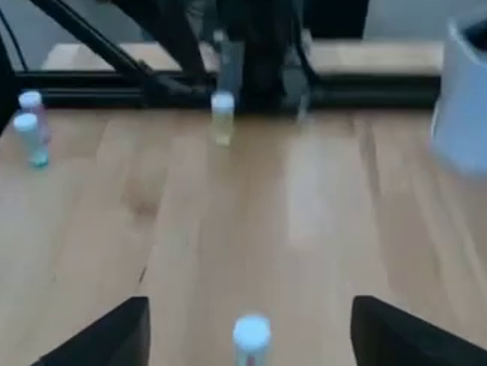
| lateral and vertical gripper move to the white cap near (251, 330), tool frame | 1.6 centimeters right, then 14.0 centimeters down. |
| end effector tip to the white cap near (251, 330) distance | 26.4 centimeters. |
